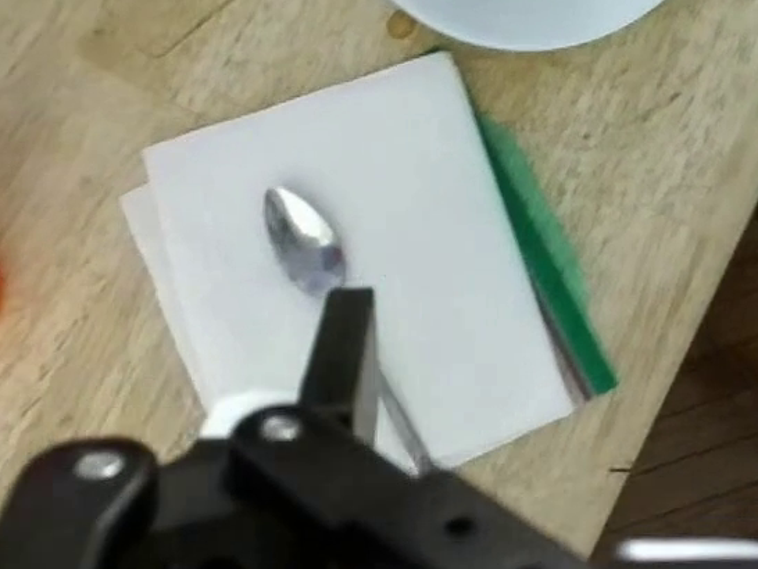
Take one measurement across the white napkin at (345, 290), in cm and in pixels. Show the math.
Actual size ≈ 15.3 cm
Edges: (178, 348), (511, 233)
Size in pixels = √((511 − 178)² + (348 − 233)²) = 352 px
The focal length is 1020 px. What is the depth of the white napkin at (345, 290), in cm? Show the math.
Distance = focal length × actual size ÷ size in pixels = 1020 × 15.3 ÷ 352 = 44.3 cm
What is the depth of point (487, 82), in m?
0.463
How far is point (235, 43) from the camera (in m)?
0.466
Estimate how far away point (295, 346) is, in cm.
43.6
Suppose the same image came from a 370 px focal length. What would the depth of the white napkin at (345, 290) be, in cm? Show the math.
Distance = focal length × actual size ÷ size in pixels = 370 × 15.3 ÷ 352 = 16.1 cm
